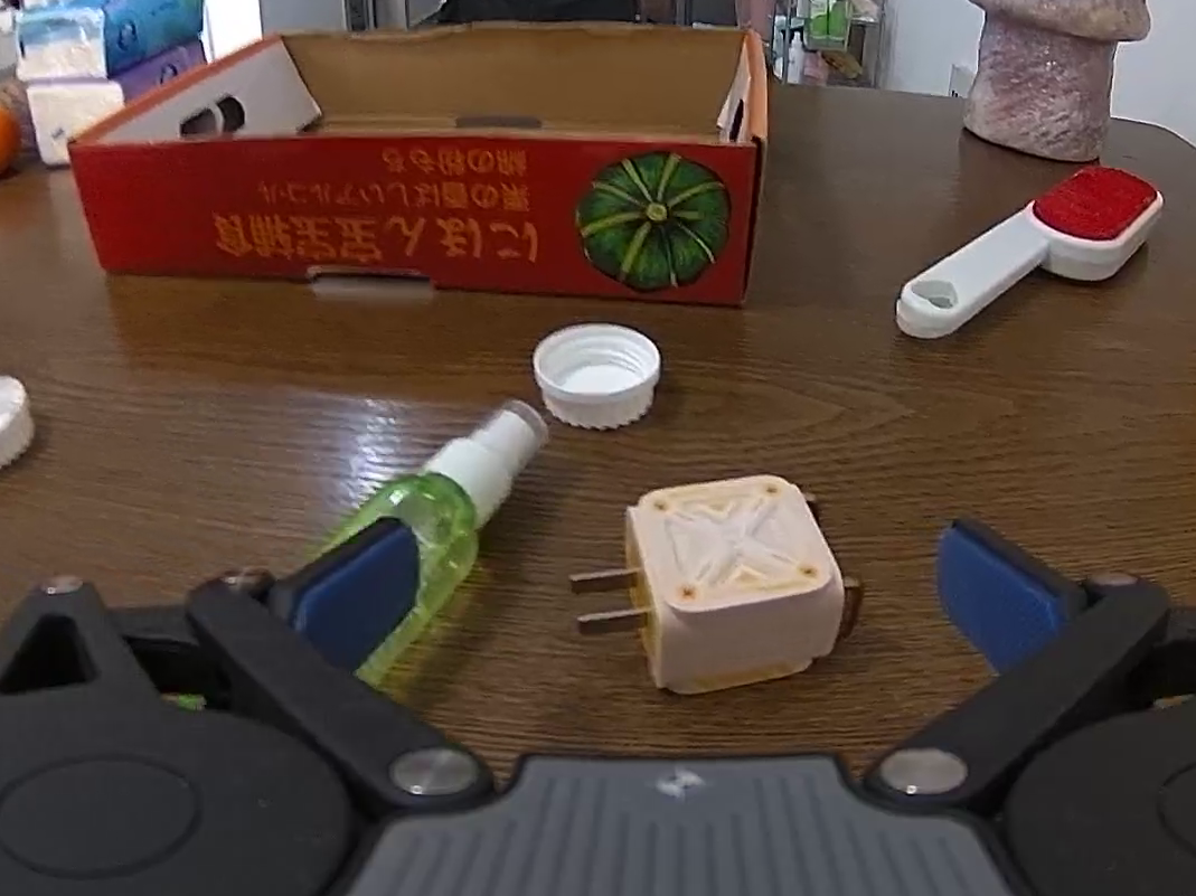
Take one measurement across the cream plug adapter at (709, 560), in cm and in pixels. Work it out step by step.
True size ≈ 4.9 cm
Opposite edges: (696, 484), (733, 686)
Size in pixels = sqrt((733 - 696)^2 + (686 - 484)^2) = 205 px
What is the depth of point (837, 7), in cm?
183.7
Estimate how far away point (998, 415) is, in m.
0.281
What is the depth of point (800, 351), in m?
0.312
